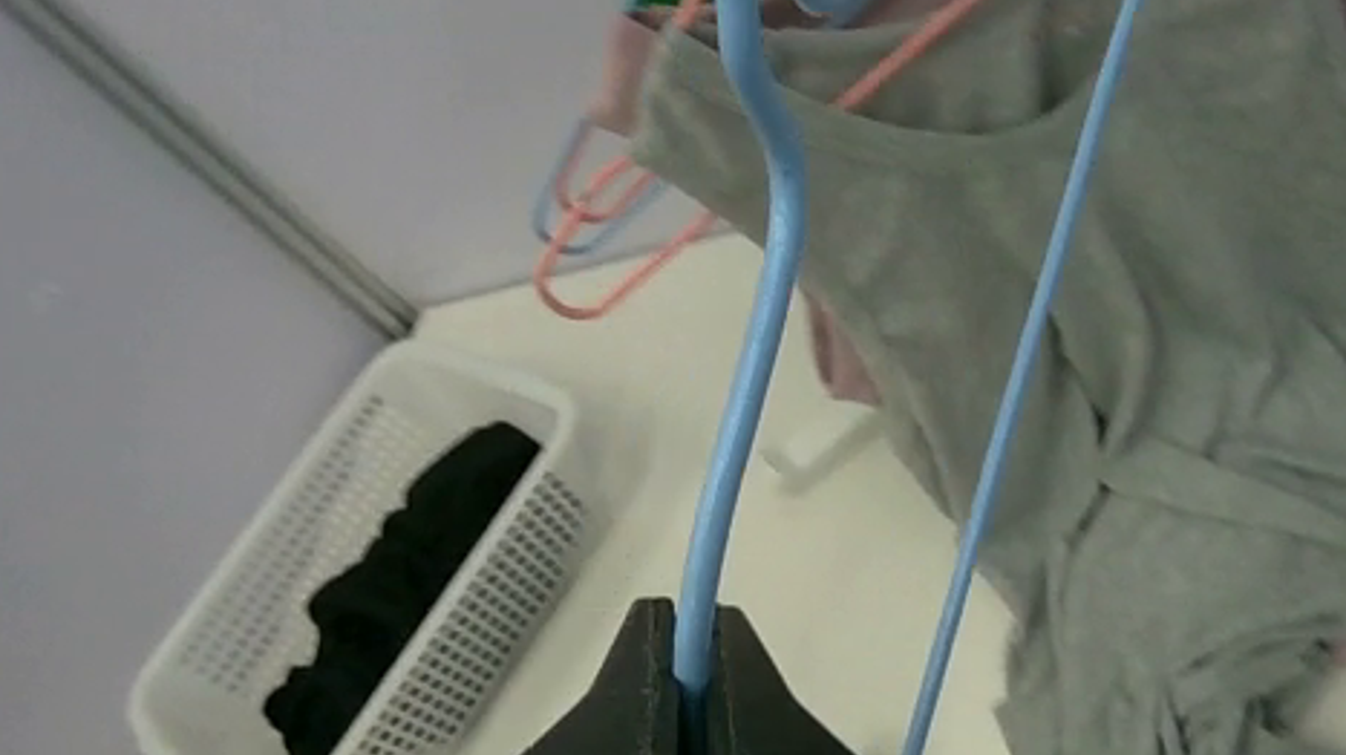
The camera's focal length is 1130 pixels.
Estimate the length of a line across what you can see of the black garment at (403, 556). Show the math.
Physical span ≈ 27.2 cm
Edge pixels: (281, 733), (494, 425)
Span in pixels = sqrt((494 - 281)^2 + (733 - 425)^2) = 374 px
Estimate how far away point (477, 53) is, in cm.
80.8
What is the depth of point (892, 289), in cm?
44.7
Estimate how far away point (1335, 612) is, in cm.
46.7
